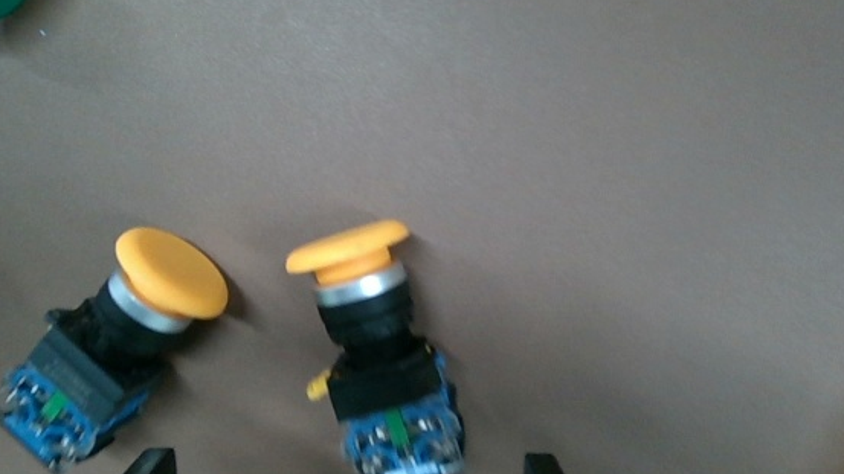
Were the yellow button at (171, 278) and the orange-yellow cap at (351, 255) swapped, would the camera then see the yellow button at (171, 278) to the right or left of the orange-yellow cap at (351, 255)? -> Right
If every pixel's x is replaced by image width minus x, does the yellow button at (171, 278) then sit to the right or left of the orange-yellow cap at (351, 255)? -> Right
